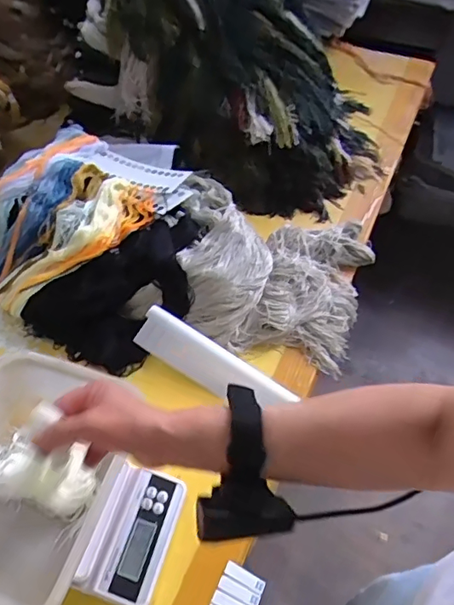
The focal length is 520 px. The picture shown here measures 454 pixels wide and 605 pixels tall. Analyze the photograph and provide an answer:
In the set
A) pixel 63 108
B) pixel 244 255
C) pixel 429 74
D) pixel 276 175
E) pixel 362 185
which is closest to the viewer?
pixel 244 255

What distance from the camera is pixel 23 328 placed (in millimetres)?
780

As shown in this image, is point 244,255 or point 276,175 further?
point 276,175

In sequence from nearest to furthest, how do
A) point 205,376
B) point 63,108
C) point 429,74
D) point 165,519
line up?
point 165,519, point 205,376, point 63,108, point 429,74

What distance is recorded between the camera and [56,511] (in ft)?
1.815

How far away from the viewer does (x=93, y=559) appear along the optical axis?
21.30 inches

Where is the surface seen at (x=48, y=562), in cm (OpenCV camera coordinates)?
(-19.3, 28.1, 52.2)

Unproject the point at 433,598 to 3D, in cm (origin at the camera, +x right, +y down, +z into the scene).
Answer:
(16.2, 23.4, 40.5)

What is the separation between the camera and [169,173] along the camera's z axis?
0.917 m

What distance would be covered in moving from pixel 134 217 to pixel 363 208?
1.615 feet

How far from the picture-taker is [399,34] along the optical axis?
6.484ft

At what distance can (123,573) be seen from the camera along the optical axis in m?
0.542

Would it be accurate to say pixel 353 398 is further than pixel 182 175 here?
No

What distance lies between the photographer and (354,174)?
112.8 centimetres

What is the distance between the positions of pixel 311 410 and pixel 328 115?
880mm

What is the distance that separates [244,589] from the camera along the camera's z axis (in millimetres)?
572

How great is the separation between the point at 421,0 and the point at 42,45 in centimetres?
137.2

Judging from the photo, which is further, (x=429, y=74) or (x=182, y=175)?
(x=429, y=74)

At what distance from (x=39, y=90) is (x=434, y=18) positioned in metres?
1.436

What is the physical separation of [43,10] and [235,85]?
1.541 ft

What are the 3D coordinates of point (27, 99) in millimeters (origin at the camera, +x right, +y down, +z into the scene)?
(-490, -494, 1264)

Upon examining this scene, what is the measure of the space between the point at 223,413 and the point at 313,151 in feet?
2.598

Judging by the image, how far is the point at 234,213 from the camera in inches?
34.08
